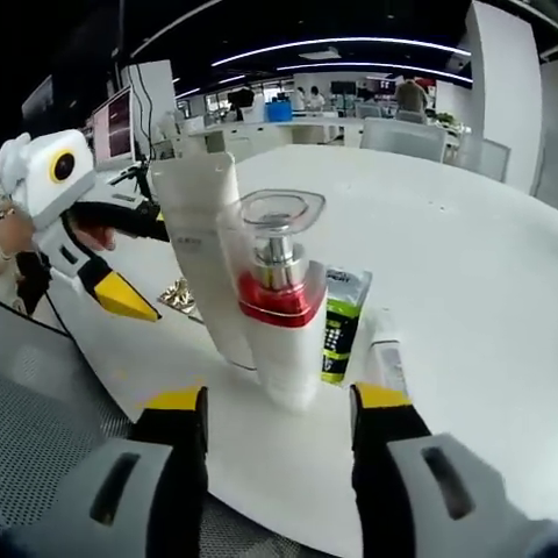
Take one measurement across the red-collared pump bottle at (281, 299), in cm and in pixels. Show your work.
Physical span ≈ 3.9 cm
Edge pixels: (238, 301), (324, 299)
Span in the image = √((324 - 238)² + (301 - 299)²) = 86 px
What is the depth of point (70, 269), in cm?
13.0
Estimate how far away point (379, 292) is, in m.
0.28
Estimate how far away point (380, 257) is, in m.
0.33
